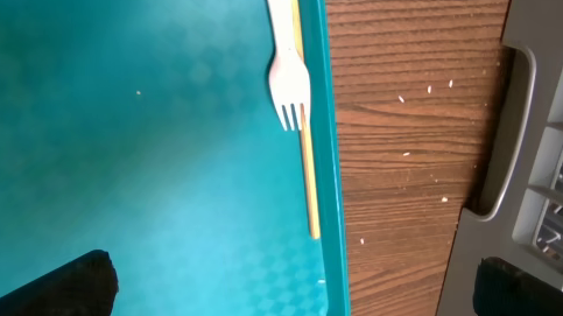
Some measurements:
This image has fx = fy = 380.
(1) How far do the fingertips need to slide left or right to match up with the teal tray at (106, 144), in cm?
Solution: Taken left-right from the claw, the teal tray at (106, 144) is located 11.4 cm left.
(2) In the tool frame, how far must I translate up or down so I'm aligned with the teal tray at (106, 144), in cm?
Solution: The gripper's vertical error to the teal tray at (106, 144), expressed in its own frame, is 3.2 cm down.
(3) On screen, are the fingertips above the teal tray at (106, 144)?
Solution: No.
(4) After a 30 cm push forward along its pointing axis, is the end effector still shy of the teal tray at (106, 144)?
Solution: no
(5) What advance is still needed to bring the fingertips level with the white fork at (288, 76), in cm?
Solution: The approach depth from the fingertips to the white fork at (288, 76) is about 16.0 cm.
